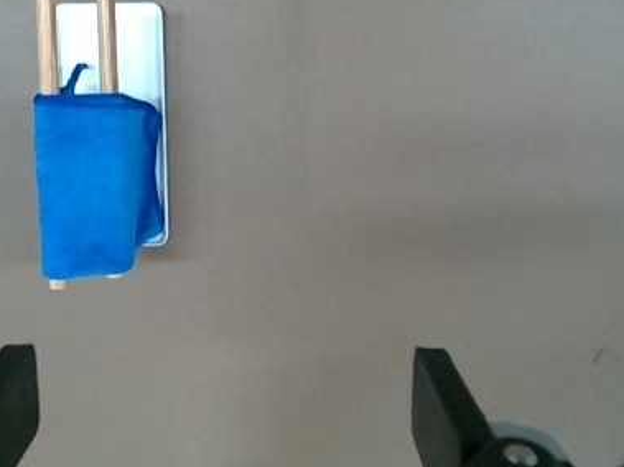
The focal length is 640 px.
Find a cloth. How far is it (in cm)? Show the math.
Position in the image: (93, 138)
Endpoints: (96, 94), (102, 273)
Apparent size = √((102 − 96)² + (273 − 94)²) = 179 px
Physical size ≈ 15.1 cm
Distance = focal length × physical size ÷ apparent size = 640 × 15.1 ÷ 179 = 54.0 cm
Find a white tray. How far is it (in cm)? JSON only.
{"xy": [140, 18], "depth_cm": 62.0}
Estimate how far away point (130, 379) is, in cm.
66.5
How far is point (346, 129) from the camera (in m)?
0.637
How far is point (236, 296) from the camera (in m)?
0.656
